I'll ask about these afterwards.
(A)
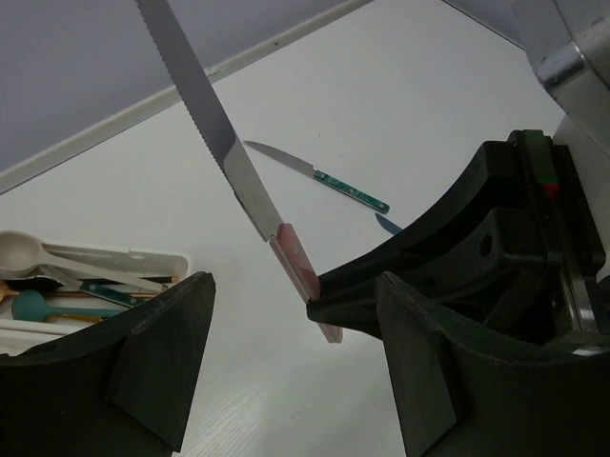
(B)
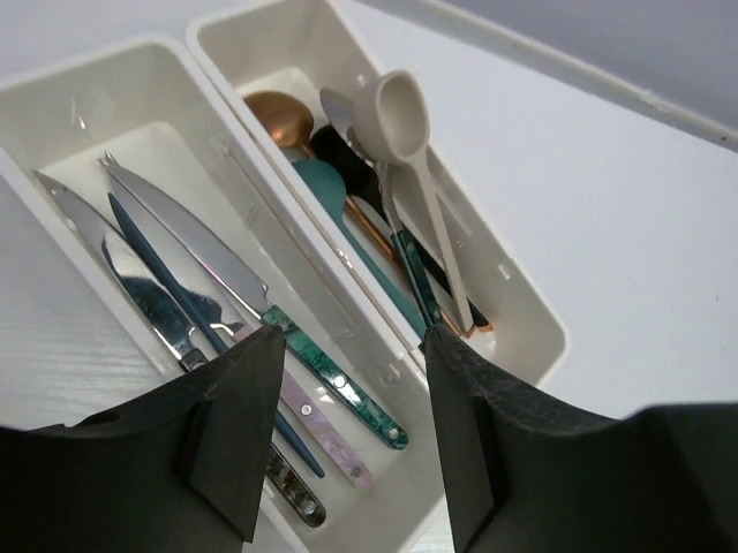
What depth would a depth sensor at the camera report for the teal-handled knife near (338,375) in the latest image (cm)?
26.3
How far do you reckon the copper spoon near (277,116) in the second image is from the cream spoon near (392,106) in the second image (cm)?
7.7
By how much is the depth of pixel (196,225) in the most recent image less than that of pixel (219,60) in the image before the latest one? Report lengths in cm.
39.2
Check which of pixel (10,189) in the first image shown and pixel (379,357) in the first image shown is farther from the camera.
pixel (10,189) in the first image shown
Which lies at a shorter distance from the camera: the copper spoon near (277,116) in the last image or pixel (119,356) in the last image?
pixel (119,356) in the last image
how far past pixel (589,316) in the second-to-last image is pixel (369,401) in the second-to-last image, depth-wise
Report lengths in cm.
29.4
